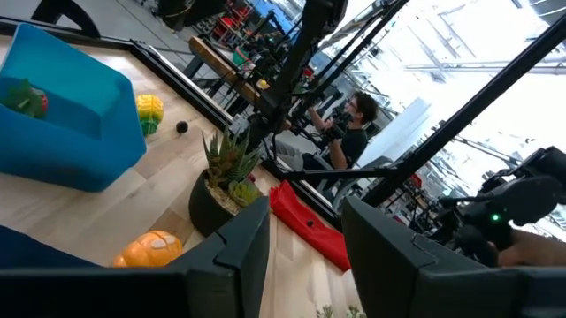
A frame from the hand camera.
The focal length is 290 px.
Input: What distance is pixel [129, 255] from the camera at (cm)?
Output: 25.2 cm
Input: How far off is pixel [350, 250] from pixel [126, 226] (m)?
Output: 0.282 m
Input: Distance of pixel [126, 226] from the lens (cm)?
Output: 30.0 cm
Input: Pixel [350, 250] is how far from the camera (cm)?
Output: 9.5 cm
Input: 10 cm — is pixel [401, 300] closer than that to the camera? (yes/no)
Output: yes
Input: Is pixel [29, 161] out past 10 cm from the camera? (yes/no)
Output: yes
